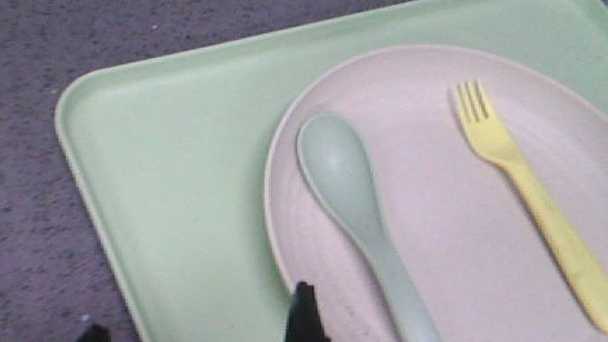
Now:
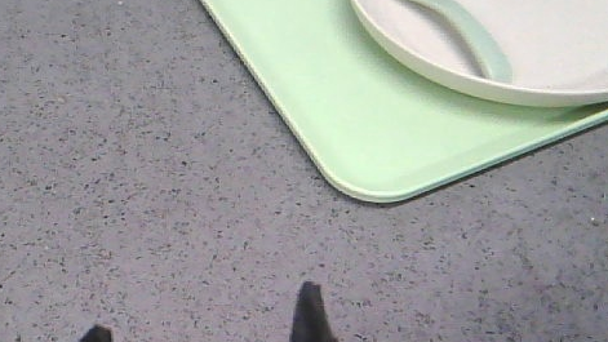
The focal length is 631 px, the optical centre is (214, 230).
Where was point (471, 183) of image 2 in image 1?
out of view
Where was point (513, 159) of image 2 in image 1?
out of view
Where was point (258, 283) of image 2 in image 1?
out of view
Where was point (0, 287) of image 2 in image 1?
out of view
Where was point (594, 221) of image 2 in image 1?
out of view
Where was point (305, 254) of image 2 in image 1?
out of view
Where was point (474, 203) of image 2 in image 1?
out of view
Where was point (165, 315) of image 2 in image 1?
out of view
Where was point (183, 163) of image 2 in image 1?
out of view
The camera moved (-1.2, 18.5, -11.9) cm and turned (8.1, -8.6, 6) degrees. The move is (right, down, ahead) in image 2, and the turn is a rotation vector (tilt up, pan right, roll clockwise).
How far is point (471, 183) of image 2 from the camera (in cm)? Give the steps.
Same point in image 1: out of view, so can't triangulate
Depth ≈ 35.4 cm
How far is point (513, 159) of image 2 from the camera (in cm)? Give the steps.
Same point in image 1: out of view, so can't triangulate
Depth ≈ 36.3 cm
